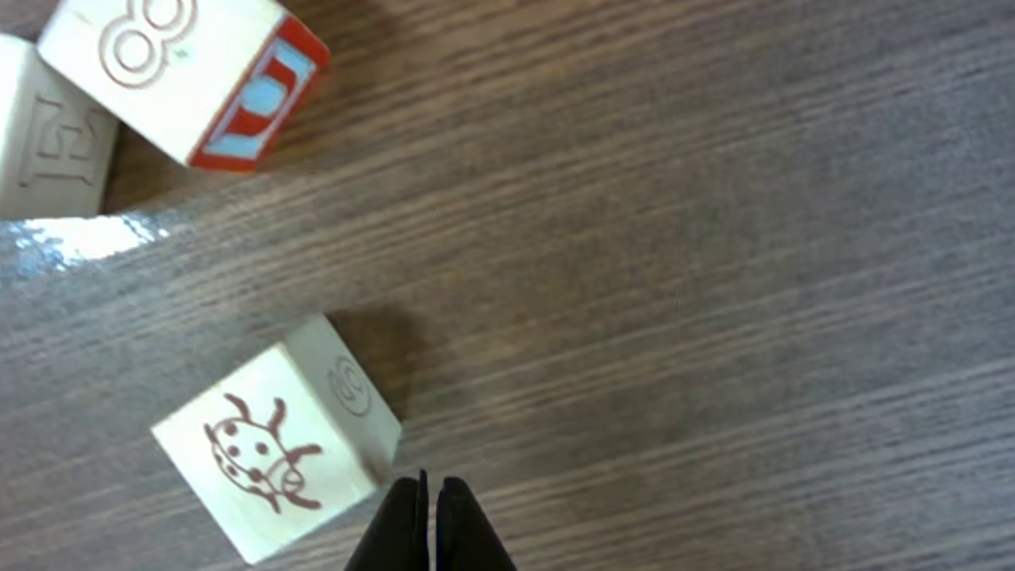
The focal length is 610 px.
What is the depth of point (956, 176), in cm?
11.6
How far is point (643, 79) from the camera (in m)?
0.12
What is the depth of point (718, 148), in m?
0.12
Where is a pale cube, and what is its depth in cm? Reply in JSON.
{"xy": [279, 442], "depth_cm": 10.0}
